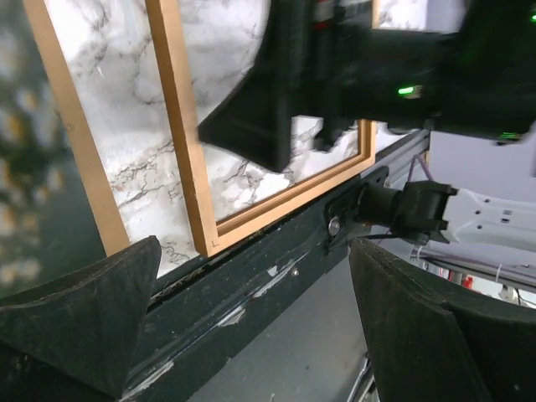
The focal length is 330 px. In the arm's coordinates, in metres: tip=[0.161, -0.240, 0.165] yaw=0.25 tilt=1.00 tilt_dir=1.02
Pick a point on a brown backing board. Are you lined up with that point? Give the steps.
Brown backing board: pixel (112, 232)
Spot straight below the gripper: (114, 197)
Error right in the image ≈ -0.004 m
Error up in the image ≈ -0.028 m
Image right, in the arm's axes = (cos(yaw), sin(yaw)) = (cos(0.25), sin(0.25)) = (0.969, 0.247)
Image up, in the arm's axes = (-sin(yaw), cos(yaw)) = (-0.247, 0.969)
Move = error right × image right + error up × image up = -0.004 × (0.969, 0.247) + (-0.028) × (-0.247, 0.969) = (0.003, -0.028) m
New position = tip + move = (0.161, -0.240) + (0.003, -0.028) = (0.164, -0.268) m
Distance to move = √(0.003² + (-0.028)²) = 0.028 m
Lined up (within 0.02 m)? 0.028 ≥ 0.02, so no
